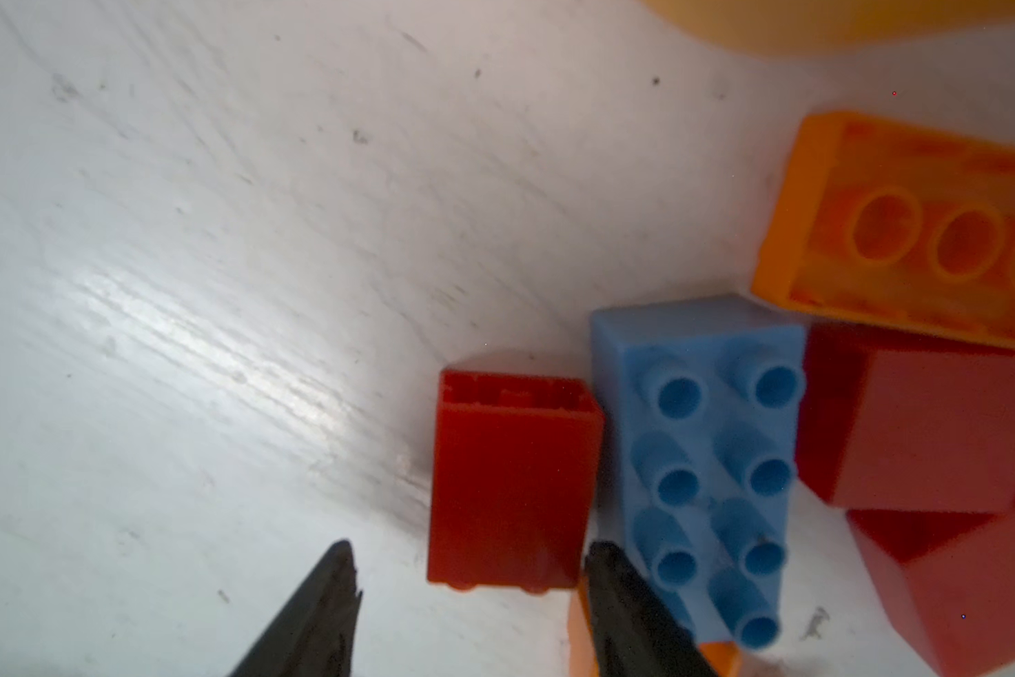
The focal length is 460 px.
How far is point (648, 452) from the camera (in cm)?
8.5
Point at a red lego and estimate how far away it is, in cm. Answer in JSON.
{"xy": [516, 427], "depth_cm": 8.6}
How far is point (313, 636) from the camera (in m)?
0.076
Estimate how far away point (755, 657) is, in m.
0.122
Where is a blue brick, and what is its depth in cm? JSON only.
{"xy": [695, 366], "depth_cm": 8.1}
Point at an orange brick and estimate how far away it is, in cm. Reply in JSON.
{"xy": [943, 234], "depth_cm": 8.5}
